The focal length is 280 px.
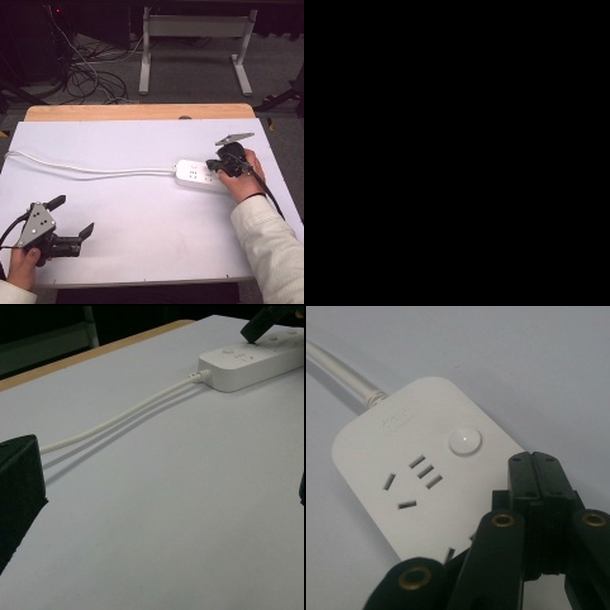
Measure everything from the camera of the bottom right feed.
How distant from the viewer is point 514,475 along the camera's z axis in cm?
8.4

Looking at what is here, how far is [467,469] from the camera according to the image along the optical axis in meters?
0.12

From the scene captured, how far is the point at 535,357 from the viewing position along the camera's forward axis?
0.594ft

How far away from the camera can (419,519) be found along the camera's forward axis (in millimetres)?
114

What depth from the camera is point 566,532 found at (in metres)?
0.07

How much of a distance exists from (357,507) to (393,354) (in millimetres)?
107

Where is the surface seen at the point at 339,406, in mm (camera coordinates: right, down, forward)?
(-73, -32, 185)

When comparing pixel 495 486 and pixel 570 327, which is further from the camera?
pixel 570 327

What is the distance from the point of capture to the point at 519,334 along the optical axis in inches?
7.56

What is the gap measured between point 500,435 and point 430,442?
32mm

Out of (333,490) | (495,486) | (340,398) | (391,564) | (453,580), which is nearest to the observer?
(453,580)

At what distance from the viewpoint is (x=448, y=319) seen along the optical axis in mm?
208

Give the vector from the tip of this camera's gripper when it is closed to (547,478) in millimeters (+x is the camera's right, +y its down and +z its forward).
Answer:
(1, 0, -30)

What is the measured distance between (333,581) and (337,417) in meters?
0.09

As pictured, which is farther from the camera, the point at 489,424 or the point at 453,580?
the point at 489,424

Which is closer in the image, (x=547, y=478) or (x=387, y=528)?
(x=547, y=478)

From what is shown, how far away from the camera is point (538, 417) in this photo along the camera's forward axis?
0.526 ft

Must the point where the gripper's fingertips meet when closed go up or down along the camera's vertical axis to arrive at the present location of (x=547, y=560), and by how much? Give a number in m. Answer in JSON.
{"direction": "down", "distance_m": 0.023}

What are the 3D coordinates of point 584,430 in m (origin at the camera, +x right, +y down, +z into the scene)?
(0.074, -0.016, 0.152)

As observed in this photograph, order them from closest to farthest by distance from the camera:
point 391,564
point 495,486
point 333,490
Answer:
point 495,486 → point 391,564 → point 333,490

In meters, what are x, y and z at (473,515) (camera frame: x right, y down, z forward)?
(0.007, 0.023, 0.110)

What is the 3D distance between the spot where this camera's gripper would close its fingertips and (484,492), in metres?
0.02

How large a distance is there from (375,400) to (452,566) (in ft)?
0.37

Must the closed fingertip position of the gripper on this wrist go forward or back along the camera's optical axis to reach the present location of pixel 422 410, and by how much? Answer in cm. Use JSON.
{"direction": "forward", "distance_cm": 2.7}

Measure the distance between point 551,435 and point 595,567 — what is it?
0.359ft

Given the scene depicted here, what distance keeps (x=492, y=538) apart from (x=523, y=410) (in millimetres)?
115

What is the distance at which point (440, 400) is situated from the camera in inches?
5.41
